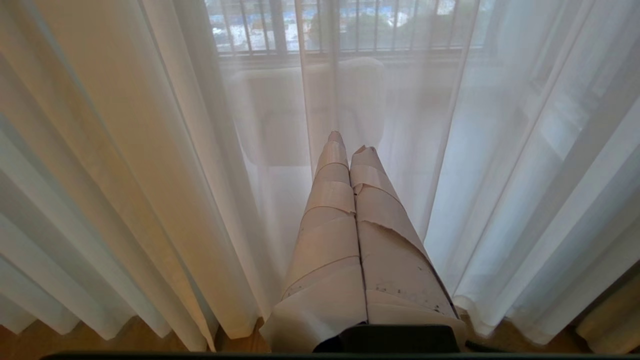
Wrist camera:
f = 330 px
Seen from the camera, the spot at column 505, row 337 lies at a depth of 105.5 centimeters.
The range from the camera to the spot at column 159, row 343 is 104.8 centimeters.
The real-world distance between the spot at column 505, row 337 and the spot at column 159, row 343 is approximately 113.1 centimeters.
